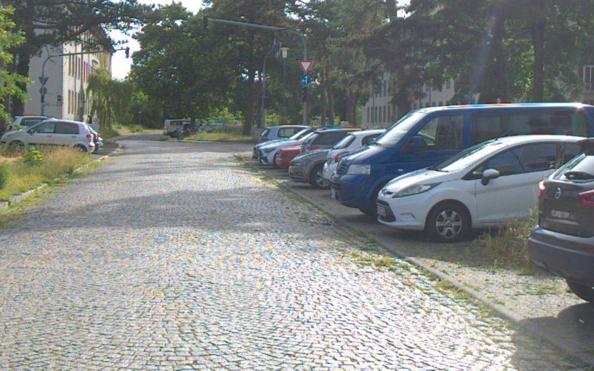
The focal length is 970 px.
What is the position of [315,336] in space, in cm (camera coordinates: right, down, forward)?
(13, 105, 724)

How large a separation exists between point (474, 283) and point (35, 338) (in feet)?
16.6

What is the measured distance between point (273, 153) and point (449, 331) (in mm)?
27260

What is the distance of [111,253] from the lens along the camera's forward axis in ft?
37.6

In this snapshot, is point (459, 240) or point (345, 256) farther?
point (459, 240)

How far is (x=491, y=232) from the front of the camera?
13333mm

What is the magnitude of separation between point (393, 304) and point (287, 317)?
1438 mm

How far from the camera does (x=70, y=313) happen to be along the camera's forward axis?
775 centimetres

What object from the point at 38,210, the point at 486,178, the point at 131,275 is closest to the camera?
the point at 131,275

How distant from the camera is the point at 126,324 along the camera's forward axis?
735 cm

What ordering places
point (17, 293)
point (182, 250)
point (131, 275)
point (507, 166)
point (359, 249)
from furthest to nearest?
point (507, 166)
point (359, 249)
point (182, 250)
point (131, 275)
point (17, 293)

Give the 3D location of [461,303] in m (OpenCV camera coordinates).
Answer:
(1.54, 1.06, 9.34)

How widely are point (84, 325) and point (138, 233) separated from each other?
20.2 feet

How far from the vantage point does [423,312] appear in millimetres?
8501

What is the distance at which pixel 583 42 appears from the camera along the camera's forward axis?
50.6 meters

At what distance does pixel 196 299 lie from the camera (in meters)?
8.56

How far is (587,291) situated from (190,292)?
3751 mm

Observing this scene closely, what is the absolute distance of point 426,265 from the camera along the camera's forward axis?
11.8 metres

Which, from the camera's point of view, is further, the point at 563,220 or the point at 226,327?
the point at 563,220

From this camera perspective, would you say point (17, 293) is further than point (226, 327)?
Yes

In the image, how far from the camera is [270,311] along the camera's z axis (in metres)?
8.05

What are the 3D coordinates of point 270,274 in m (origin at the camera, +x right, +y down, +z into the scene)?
(-0.28, 0.87, 10.10)

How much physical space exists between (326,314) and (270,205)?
37.0 feet
